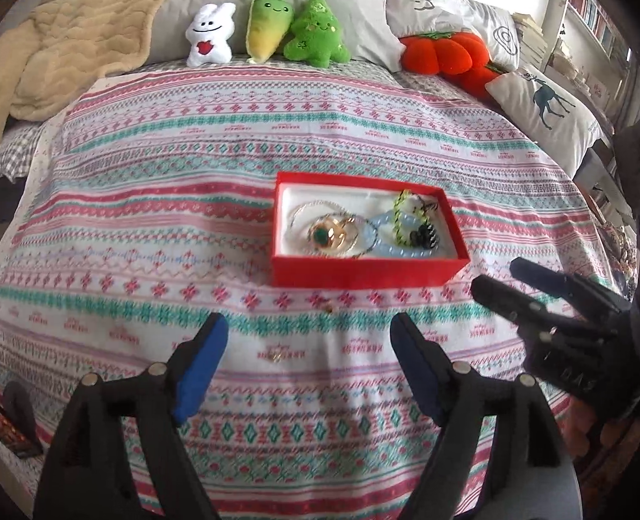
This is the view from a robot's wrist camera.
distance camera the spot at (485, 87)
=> Approximately 21.8 inches.
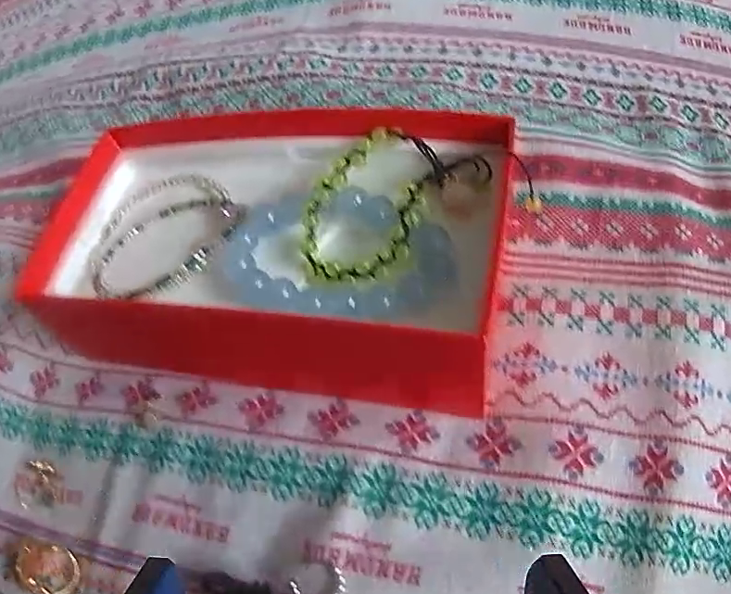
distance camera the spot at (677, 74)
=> Approximately 10.8 inches.
